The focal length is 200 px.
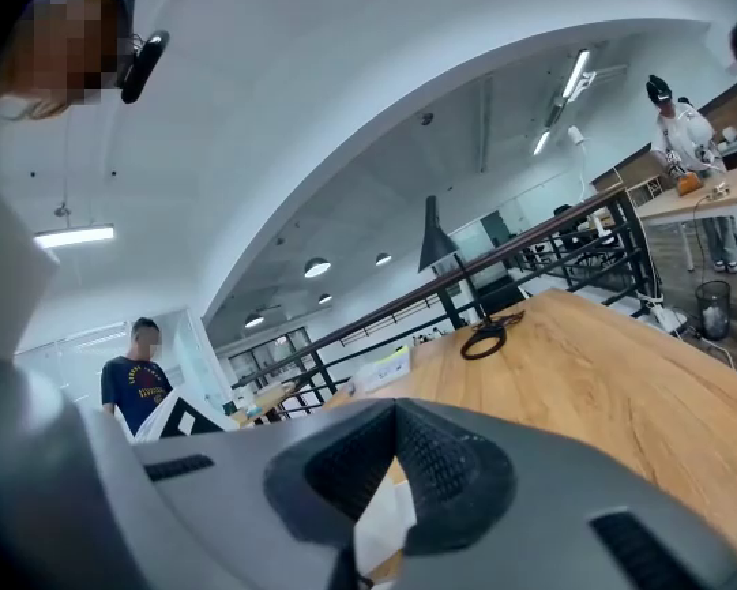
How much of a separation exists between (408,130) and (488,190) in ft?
11.681

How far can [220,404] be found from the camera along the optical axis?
8.424ft

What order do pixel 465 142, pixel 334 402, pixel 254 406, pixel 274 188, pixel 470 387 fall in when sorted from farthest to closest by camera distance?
pixel 465 142
pixel 274 188
pixel 254 406
pixel 334 402
pixel 470 387

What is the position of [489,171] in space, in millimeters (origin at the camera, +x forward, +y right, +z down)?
(5057, 3587, -3811)

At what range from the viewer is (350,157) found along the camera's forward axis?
1413mm

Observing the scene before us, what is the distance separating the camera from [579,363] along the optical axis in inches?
9.68

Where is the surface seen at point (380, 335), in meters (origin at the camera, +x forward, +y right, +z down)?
(7.441, 0.439, 1.501)

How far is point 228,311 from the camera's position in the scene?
5.148 m

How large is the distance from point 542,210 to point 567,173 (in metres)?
1.444

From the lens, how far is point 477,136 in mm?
3698

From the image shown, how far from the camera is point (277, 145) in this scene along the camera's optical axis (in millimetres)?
1604

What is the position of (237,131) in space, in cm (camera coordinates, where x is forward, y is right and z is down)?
(184.1, -155.7, -187.1)

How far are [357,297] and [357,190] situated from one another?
4009 millimetres

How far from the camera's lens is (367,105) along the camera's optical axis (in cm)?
114.7

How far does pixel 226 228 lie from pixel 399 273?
214.47 inches

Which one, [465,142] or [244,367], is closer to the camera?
[465,142]

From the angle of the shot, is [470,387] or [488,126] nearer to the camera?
[470,387]

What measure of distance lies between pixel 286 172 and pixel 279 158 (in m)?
0.203

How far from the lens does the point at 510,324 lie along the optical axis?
58.4 cm

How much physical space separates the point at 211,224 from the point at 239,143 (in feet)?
3.545

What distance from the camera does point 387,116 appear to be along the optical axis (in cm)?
114.1

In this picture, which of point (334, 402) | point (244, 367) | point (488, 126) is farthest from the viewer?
point (244, 367)
